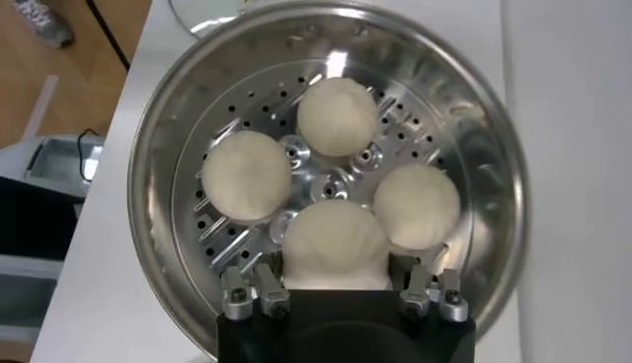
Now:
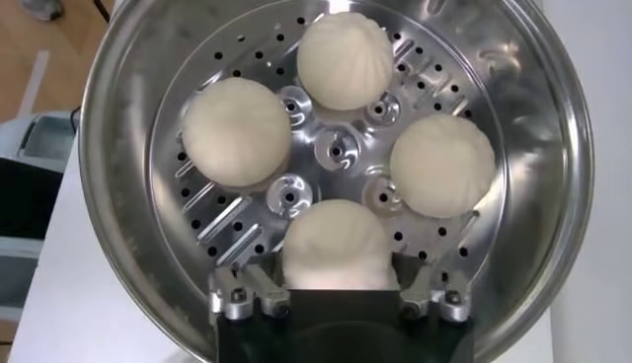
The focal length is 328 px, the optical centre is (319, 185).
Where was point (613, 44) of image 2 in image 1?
[572, 94]
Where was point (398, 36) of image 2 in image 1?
[382, 95]
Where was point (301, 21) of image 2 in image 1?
[301, 80]
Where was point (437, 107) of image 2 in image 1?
[415, 154]
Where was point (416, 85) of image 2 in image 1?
[397, 135]
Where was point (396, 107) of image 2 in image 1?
[380, 155]
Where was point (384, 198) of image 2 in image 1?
hidden
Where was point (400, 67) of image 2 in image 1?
[384, 120]
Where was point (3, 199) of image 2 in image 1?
[11, 220]
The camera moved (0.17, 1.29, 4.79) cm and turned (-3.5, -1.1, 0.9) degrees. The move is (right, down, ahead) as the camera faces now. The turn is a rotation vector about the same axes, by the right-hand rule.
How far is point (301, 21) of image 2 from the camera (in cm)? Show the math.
Match in image 1: (301, 80)
Lens distortion: small
Without the rotation = (301, 80) rotated by (3.5, 1.1, -0.9) degrees = (305, 58)
Disparity in y = 58 - 21 = 37 px
Pixels from centre = 58 - 185 = -127 px
Depth = (focal length * move down - pixels from centre * move ahead) / disparity = (328 * 1.29 - (-127) * 4.79) / 37 = (423.12 - (-608.33)) / 37 = 1031.45 / 37 = 27.9 cm
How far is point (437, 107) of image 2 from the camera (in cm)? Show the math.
Match in image 1: (415, 154)
Lens distortion: small
Without the rotation = (415, 154) rotated by (3.5, 1.1, -0.9) degrees = (422, 132)
Disparity in y = 132 - 107 = 25 px
Pixels from centre = 132 - 185 = -53 px
Depth = (focal length * move down - pixels from centre * move ahead) / disparity = (328 * 1.29 - (-53) * 4.79) / 25 = (423.12 - (-253.87)) / 25 = 676.99 / 25 = 27.1 cm
